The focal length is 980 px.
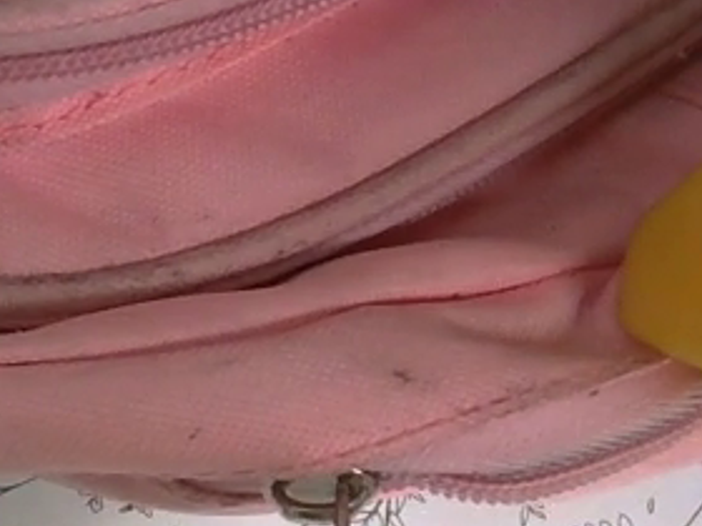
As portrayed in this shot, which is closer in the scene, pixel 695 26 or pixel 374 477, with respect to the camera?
pixel 374 477

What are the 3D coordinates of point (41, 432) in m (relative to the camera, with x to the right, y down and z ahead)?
(-0.039, 0.022, 0.122)

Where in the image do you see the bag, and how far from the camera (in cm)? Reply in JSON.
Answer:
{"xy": [171, 53], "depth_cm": 12.9}

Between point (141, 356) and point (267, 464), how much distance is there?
21 millimetres

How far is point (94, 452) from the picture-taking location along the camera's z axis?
0.122 m

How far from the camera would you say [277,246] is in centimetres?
13.0

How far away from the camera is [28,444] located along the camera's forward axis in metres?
0.123

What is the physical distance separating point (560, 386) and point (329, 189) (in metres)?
0.040

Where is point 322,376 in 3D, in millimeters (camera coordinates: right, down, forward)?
(-4, 14, 121)

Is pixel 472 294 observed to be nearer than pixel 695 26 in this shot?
Yes

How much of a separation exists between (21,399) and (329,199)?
0.157 feet

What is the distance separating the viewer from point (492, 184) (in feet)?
0.468

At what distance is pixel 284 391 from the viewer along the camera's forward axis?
0.121 m

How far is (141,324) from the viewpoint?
12.4 cm

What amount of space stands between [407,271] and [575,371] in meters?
0.025

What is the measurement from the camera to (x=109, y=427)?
121 millimetres

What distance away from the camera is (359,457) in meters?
0.124

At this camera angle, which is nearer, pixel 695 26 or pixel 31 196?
pixel 31 196
